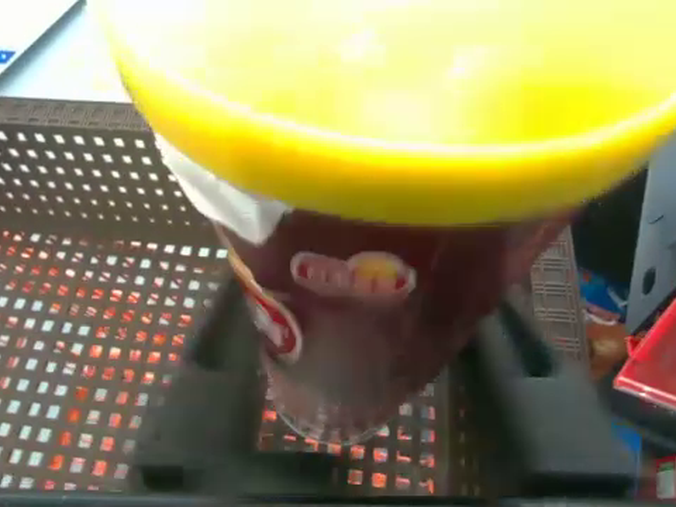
### Camera-to-pixel (206, 257) range, in cm? Reply in plain English.
The camera sees pixel (206, 257) at a depth of 27.7 centimetres.

### What's the length of the vector from pixel (110, 228) to pixel (673, 309), in cm? Reply in plain English.
A string stretched from pixel (110, 228) to pixel (673, 309) would measure 27.9 centimetres.

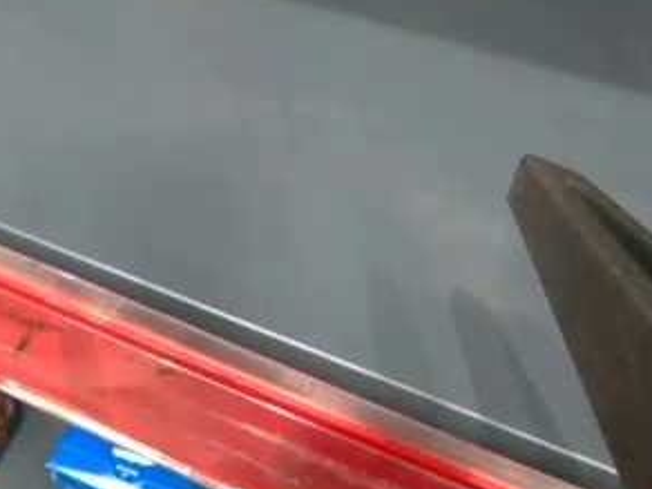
### Camera-to-shelf located at (255, 43) range, in cm? Reply in plain English.
The camera sees the shelf located at (255, 43) at a depth of 23.8 centimetres.

### What's the length of the vector from pixel (291, 304) to the shelf located at (255, 43), in cm? Reply in plain English.
A string stretched from pixel (291, 304) to the shelf located at (255, 43) would measure 9.8 centimetres.

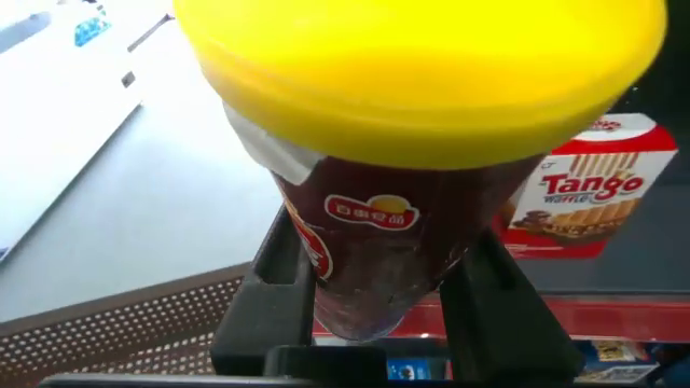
### Camera-to-pixel (626, 137) range, in cm? Reply in plain English.
The camera sees pixel (626, 137) at a depth of 23.0 centimetres.

